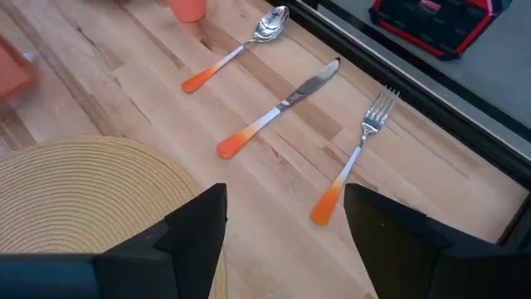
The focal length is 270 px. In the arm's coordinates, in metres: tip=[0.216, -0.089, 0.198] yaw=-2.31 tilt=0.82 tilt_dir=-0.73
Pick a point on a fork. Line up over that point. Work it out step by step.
Fork: pixel (347, 169)
Going straight down, the gripper lands at: (275, 253)
Gap right in the image ≈ 0.089 m
Gap up in the image ≈ 0.096 m
Image right, in the arm's axes = (cos(yaw), sin(yaw)) = (cos(-2.31), sin(-2.31)) = (-0.674, -0.739)
Image up, in the arm's axes = (-sin(yaw), cos(yaw)) = (0.739, -0.674)
Move = gap right · image right + gap up · image up = 0.089 · (-0.674, -0.739) + 0.096 · (0.739, -0.674) = (0.011, -0.130) m
New position = tip + move = (0.216, -0.089) + (0.011, -0.130) = (0.227, -0.219) m
Length of the move = √(0.011² + (-0.130)²) = 0.130 m
Lined up to begin with (within 0.02 m)? 0.130 ≥ 0.02, so no
